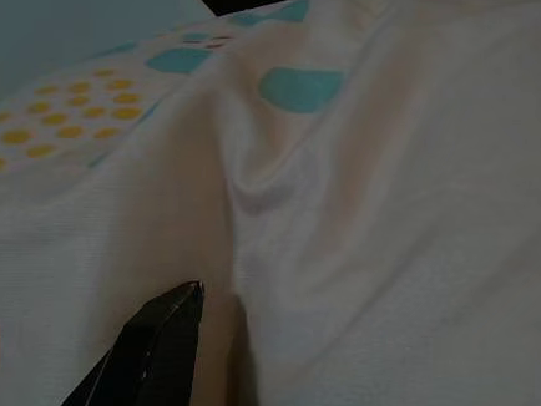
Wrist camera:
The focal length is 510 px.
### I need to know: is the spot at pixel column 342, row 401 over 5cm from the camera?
yep

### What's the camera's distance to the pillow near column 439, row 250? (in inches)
approx. 3.6in

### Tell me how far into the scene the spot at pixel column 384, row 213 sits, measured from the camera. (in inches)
approx. 4.2in

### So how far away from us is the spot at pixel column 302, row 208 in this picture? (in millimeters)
approx. 119mm

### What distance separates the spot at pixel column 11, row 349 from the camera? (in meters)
approx. 0.108m

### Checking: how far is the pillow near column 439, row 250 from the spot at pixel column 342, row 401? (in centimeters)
approx. 3.3cm

